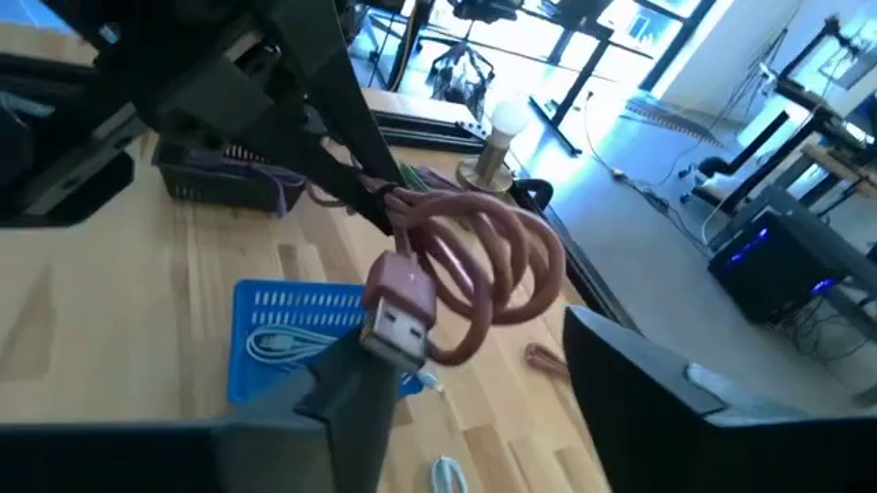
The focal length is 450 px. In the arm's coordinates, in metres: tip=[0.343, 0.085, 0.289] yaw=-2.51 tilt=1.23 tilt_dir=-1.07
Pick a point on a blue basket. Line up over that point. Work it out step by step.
Blue basket: at (318, 307)
Spot straight below the gripper: below the image
Offset right in the image: about -0.045 m
Offset up in the image: about 0.215 m
Image right, in the arm's axes = (cos(yaw), sin(yaw)) = (cos(-2.51), sin(-2.51)) = (-0.807, -0.590)
Image up, in the arm's axes = (-sin(yaw), cos(yaw)) = (0.590, -0.807)
Move = offset right * image right + offset up * image up = -0.045 * (-0.807, -0.590) + 0.215 * (0.590, -0.807) = (0.163, -0.147) m
Goal = tip + move = (0.343, 0.085) + (0.163, -0.147) = (0.506, -0.062) m
Distance to move = sqrt(0.163^2 + (-0.147)^2) = 0.219 m
Already lined up (within 0.02 m)? 0.219 >= 0.02, so no
